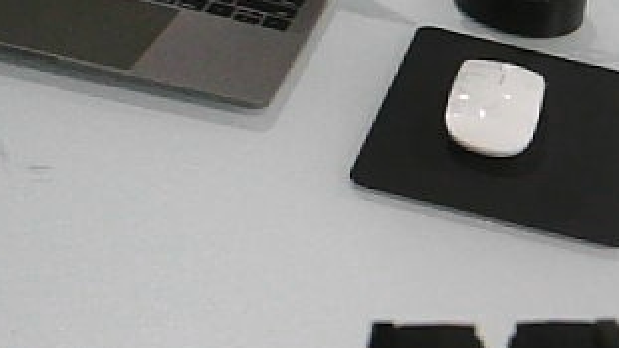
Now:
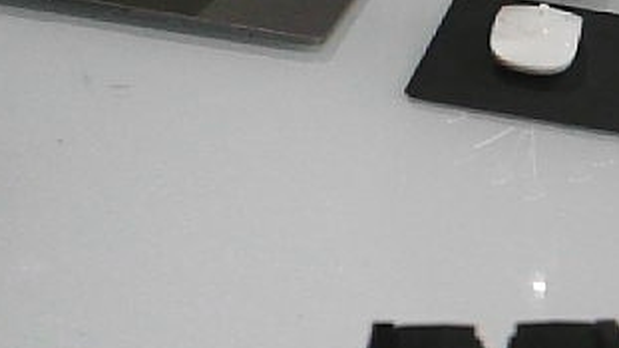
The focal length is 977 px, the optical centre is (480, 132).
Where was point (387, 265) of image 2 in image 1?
out of view
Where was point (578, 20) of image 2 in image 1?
[541, 85]
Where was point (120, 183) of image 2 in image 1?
[28, 312]
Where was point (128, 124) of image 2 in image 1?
[43, 223]
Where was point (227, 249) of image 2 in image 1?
out of view
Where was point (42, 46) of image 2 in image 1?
out of view
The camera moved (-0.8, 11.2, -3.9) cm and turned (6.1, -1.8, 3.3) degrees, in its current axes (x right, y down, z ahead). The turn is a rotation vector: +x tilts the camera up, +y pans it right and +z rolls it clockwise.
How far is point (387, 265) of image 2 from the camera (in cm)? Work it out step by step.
Match in image 1: out of view, so can't triangulate
Depth ≈ 43.7 cm
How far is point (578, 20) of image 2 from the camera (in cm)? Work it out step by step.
Match in image 1: (541, 85)
Lens distortion: small
Without the rotation = (541, 85) rotated by (-6.1, 1.8, -3.3) degrees = (572, 185)
Disparity in y = 185 - 20 = 165 px
Pixels from centre = 185 - 132 = 53 px
Depth = (focal length * move down - pixels from centre * move ahead) / disparity = (977 * 11.2 - 53 * (-3.9)) / 165 = (10942.4 - (-206.7)) / 165 = 11149.1 / 165 = 67.6 cm
